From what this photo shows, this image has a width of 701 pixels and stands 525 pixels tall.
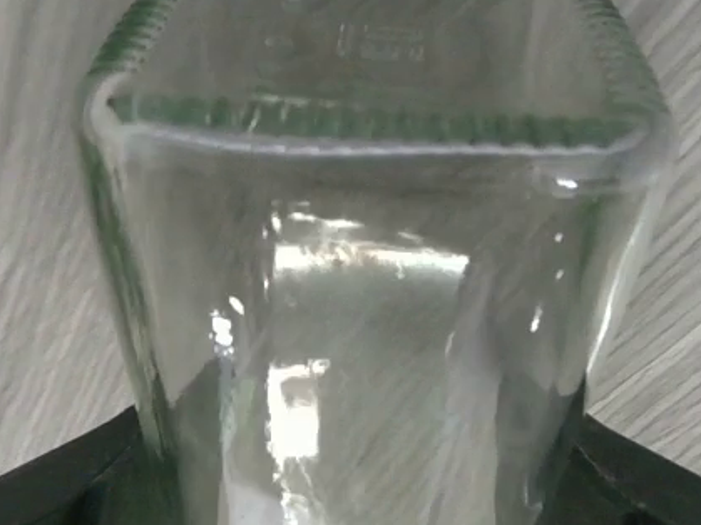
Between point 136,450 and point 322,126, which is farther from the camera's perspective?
point 136,450

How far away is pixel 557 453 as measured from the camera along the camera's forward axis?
90 mm

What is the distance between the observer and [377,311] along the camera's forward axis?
73 mm

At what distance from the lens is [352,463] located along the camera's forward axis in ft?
0.277

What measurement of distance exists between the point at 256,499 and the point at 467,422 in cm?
2.8

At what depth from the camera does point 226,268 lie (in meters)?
0.072

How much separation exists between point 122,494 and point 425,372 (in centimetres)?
4.1

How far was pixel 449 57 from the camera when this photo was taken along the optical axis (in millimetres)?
79

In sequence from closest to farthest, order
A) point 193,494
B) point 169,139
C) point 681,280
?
1. point 169,139
2. point 193,494
3. point 681,280

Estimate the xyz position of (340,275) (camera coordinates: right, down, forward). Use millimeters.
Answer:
(-1, 1, 71)

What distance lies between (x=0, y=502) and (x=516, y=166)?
0.065 meters

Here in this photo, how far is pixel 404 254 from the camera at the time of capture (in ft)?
0.230

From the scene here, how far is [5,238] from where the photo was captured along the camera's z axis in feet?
0.486

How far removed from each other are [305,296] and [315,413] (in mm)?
15

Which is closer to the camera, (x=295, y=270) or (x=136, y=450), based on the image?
(x=295, y=270)

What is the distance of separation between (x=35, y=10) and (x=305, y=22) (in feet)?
0.195

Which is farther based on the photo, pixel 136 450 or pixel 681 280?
pixel 681 280

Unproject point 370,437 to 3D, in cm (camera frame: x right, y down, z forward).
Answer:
(0.2, 2.0, 8.2)

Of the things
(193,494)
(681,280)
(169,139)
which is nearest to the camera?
(169,139)

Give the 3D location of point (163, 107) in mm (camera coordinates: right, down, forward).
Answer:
(-17, -14, 68)

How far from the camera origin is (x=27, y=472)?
92mm

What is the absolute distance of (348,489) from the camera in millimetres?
87
